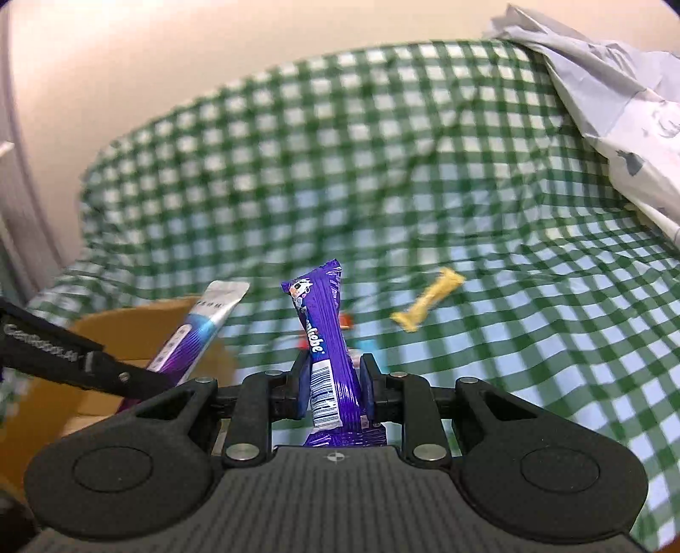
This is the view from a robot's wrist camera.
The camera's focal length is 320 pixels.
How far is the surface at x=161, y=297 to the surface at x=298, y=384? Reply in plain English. From the surface at x=161, y=297 to the surface at x=298, y=384 it is 25.9 in.
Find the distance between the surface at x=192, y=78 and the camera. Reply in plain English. Seen from the camera, the surface at x=192, y=78 lies at a depth of 24.5 in.
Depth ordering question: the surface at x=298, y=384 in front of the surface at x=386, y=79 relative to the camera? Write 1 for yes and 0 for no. 1
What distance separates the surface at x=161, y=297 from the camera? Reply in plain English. The distance from the camera to the surface at x=161, y=297 is 25.1 in.
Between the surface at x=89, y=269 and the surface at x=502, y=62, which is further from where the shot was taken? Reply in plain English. Of the surface at x=502, y=62 and the surface at x=89, y=269, the one sitting further away is the surface at x=89, y=269.
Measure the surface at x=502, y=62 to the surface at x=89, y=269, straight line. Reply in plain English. Measured point to point, the surface at x=502, y=62 and the surface at x=89, y=269 are 40.4 in apart.
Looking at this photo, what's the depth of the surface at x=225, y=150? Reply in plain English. The surface at x=225, y=150 has a depth from the camera of 22.4 in.
